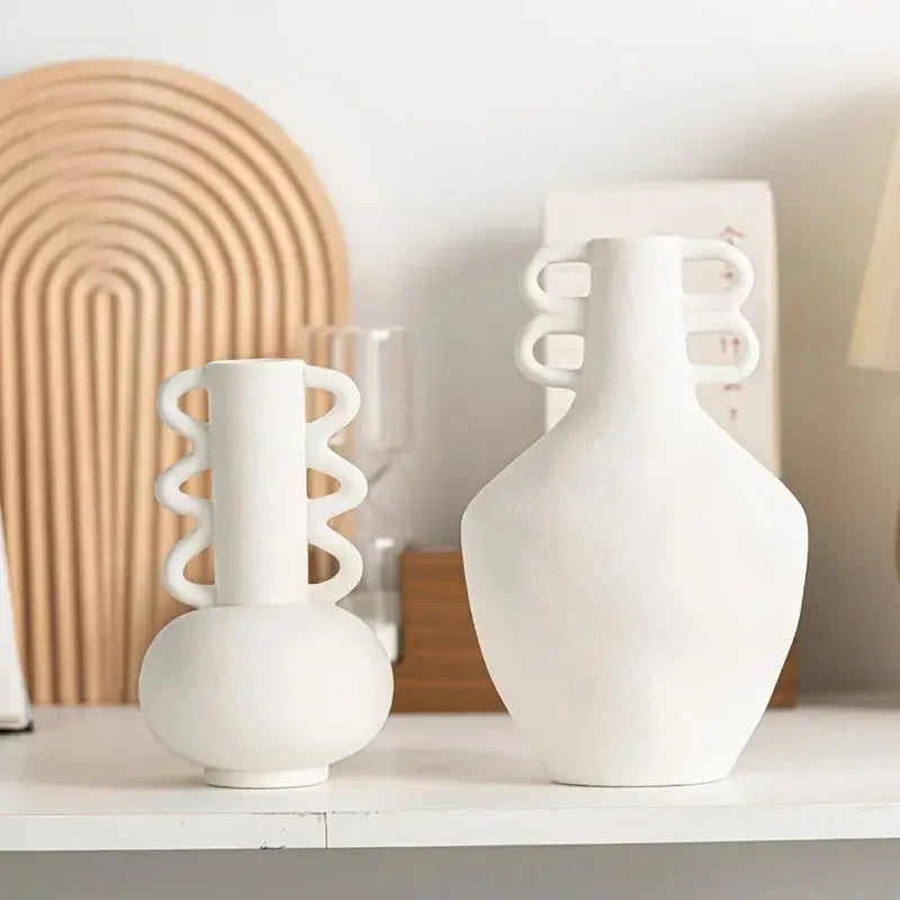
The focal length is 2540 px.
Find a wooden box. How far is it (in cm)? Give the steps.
Position in the image: (455, 644)
Opposite edges: (404, 633), (795, 701)
Span in pixels = √((795 − 404)² + (701 − 633)²) = 397 px
Real span ≈ 25.4 cm
Depth = focal length × real span / span in pixels = 2540 × 25.4 / 397 = 162.5 cm
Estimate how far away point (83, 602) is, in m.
1.710
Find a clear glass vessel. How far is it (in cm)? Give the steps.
Position in the image: (372, 456)
Opposite edges: (361, 327), (393, 660)
Span in pixels = √((393 − 361)² + (660 − 327)²) = 335 px
Real span ≈ 22.0 cm
Depth = focal length × real span / span in pixels = 2540 × 22.0 / 335 = 166.8 cm
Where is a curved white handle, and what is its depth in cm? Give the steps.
Position in the image: (180, 497)
Opposite edges: (180, 374), (189, 605)
Span in pixels = √((189 − 180)² + (605 − 374)²) = 231 px
Real span ≈ 12.1 cm
Depth = focal length × real span / span in pixels = 2540 × 12.1 / 231 = 133.0 cm
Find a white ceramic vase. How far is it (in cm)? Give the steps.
Position in the image: (633, 534)
Opposite edges: (633, 782), (642, 237)
Span in pixels = √((642 − 633)² + (782 − 237)²) = 545 px
Real span ≈ 27.6 cm
Depth = focal length × real span / span in pixels = 2540 × 27.6 / 545 = 128.6 cm
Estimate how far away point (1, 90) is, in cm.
173.0
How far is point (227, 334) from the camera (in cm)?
172.0
